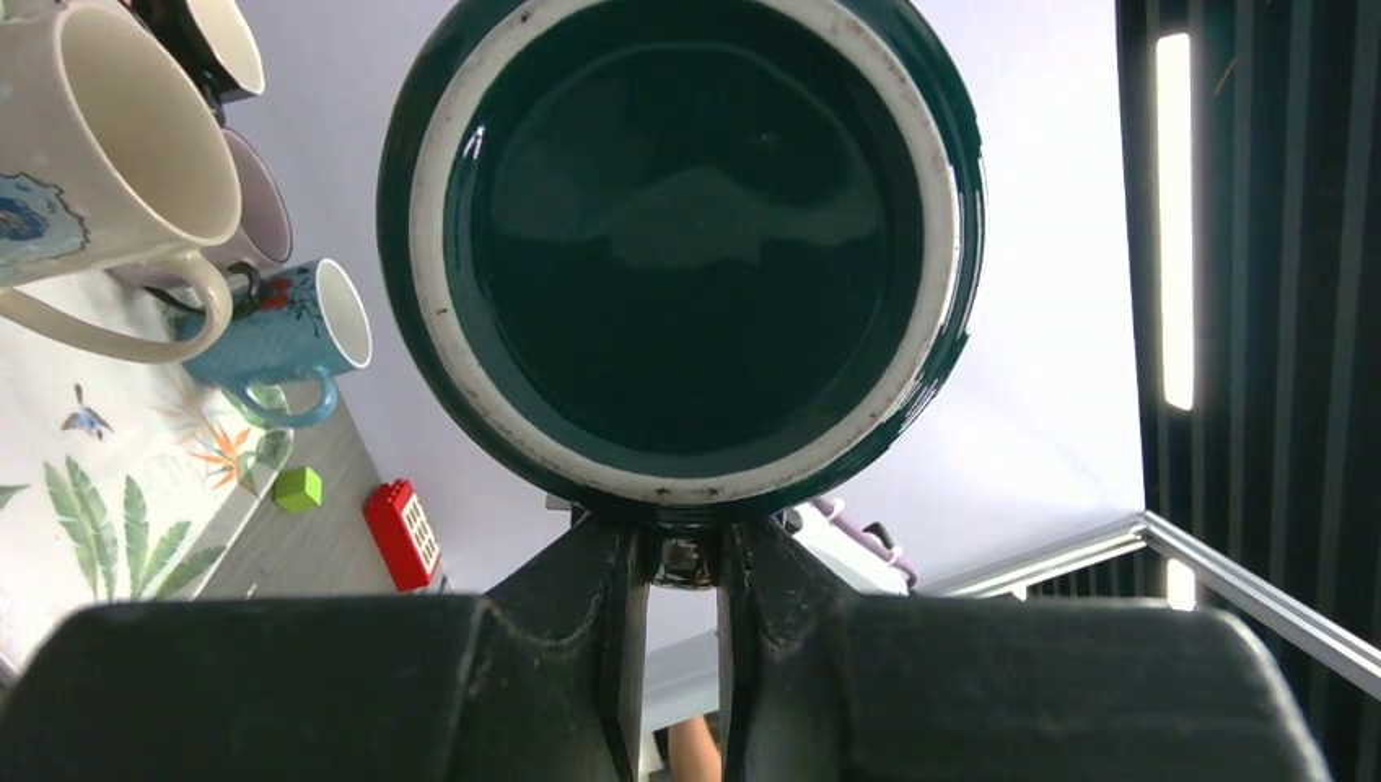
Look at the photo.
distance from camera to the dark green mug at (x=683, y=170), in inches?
4.0
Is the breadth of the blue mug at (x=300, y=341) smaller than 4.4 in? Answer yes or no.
yes
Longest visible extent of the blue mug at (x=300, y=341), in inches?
4.4
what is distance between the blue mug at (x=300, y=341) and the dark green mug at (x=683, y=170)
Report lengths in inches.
17.4
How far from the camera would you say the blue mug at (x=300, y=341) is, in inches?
18.2
